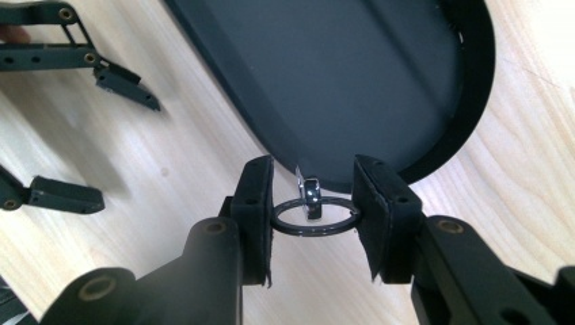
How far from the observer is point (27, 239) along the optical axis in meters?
0.219

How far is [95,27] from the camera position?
7.92 inches

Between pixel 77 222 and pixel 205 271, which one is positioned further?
pixel 77 222

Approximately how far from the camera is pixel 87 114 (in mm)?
209

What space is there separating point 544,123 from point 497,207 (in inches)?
2.70

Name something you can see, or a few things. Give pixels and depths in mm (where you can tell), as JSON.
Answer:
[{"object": "thin black metal ring", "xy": [299, 228]}, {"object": "small shiny silver clasp", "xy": [311, 194], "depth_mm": 101}]

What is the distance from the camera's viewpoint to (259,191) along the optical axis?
0.082 m

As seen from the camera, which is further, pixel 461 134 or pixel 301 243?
pixel 301 243

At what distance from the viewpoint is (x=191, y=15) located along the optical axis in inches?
7.84

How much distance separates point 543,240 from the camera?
8.75 inches

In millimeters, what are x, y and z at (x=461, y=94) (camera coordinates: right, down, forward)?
(121, -47, 204)

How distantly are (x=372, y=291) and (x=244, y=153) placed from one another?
14.4cm

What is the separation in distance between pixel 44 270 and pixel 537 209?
0.375 meters

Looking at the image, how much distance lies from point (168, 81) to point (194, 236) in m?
0.167

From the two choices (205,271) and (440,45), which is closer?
(205,271)

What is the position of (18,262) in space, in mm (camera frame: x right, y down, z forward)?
(-203, 76, 221)

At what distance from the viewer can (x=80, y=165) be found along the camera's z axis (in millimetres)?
214

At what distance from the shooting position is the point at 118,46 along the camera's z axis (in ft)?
0.665
